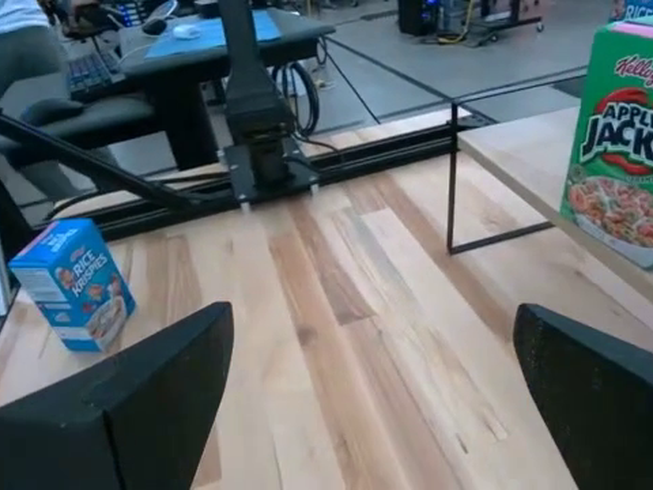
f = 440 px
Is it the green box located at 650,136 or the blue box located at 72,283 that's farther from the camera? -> The blue box
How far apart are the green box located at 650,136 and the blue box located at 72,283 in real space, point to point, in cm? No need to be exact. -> 47cm
